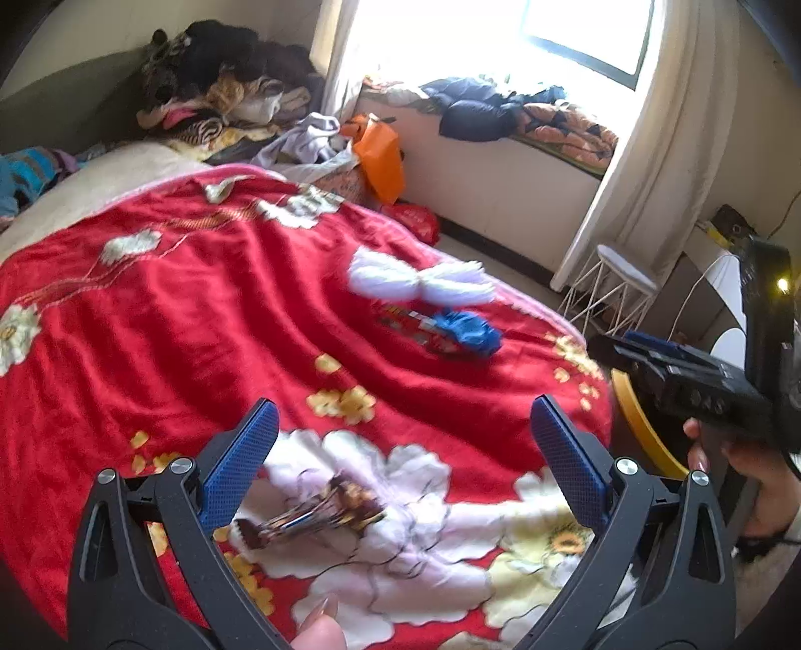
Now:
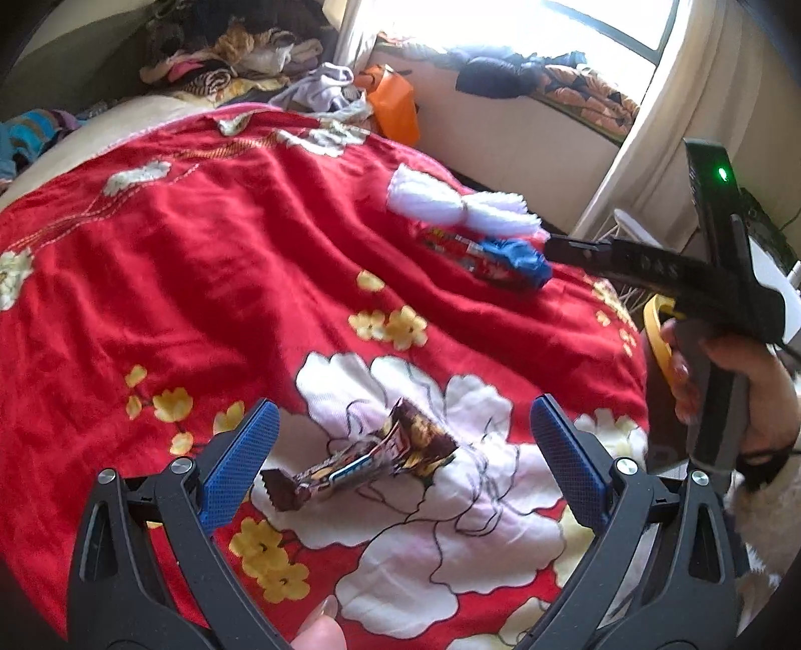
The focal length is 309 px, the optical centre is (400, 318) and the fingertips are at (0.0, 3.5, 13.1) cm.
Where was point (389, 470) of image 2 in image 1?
[329, 524]
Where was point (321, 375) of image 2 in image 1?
[281, 448]
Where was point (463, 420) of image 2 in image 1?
[404, 483]
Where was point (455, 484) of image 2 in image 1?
[384, 537]
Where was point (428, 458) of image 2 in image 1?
[360, 517]
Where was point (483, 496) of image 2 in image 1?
[410, 547]
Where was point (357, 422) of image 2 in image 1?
[306, 486]
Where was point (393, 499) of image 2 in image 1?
[335, 545]
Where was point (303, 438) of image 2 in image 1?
[265, 497]
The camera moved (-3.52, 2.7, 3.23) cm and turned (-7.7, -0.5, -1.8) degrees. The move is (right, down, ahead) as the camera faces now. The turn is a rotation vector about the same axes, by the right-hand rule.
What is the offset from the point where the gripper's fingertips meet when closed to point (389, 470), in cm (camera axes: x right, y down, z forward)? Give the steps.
Same point in image 1: (329, 524)
Lens distortion: too large to triangulate
Depth ≈ 11.6 cm
Right of the camera ≈ -0.4 cm
Down from the camera ≈ 6.2 cm
Offset = (right, down, depth) − fingertips = (-0.4, 6.2, 11.6) − (0.0, 3.5, 13.1) = (-0.4, 2.7, -1.5) cm
Between the fingers? no
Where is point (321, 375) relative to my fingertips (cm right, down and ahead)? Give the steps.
Same point in image 1: (281, 448)
Lens distortion: too large to triangulate
Depth ≈ 14.2 cm
Right of the camera ≈ -3.8 cm
Down from the camera ≈ 2.7 cm
Offset = (right, down, depth) − fingertips = (-3.8, 2.7, 14.2) − (0.0, 3.5, 13.1) = (-3.8, -0.8, 1.1) cm
Between the fingers? maybe
